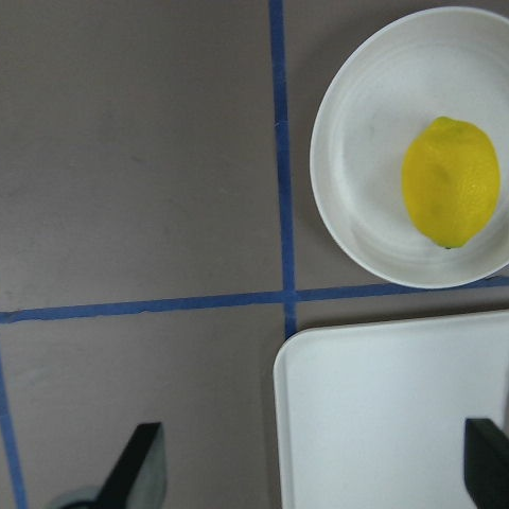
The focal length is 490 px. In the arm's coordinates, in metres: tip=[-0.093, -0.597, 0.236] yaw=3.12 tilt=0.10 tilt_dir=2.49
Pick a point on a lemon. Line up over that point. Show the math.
Lemon: at (450, 167)
Where the gripper would land: (265, 277)
Error right in the image ≈ 0.118 m
Error up in the image ≈ 0.083 m
Image right, in the arm's axes = (cos(yaw), sin(yaw)) = (cos(3.12), sin(3.12)) = (-1.000, 0.022)
Image up, in the arm's axes = (-sin(yaw), cos(yaw)) = (-0.022, -1.000)
Move = error right × image right + error up × image up = 0.118 × (-1.000, 0.022) + 0.083 × (-0.022, -1.000) = (-0.120, -0.080) m
New position = tip + move = (-0.093, -0.597) + (-0.120, -0.080) = (-0.213, -0.677) m
Length of the move = √((-0.120)² + (-0.080)²) = 0.144 m
Already lined up (within 0.02 m)? 0.144 ≥ 0.02, so no
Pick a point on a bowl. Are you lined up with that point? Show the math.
Bowl: at (467, 64)
Where the gripper would land: (265, 277)
Error right in the image ≈ 0.152 m
Error up in the image ≈ 0.157 m
Image right, in the arm's axes = (cos(yaw), sin(yaw)) = (cos(3.12), sin(3.12)) = (-1.000, 0.022)
Image up, in the arm's axes = (-sin(yaw), cos(yaw)) = (-0.022, -1.000)
Move = error right × image right + error up × image up = 0.152 × (-1.000, 0.022) + 0.157 × (-0.022, -1.000) = (-0.155, -0.154) m
New position = tip + move = (-0.093, -0.597) + (-0.155, -0.154) = (-0.248, -0.751) m
Length of the move = √((-0.155)² + (-0.154)²) = 0.218 m
Lined up (within 0.02 m)? 0.218 ≥ 0.02, so no
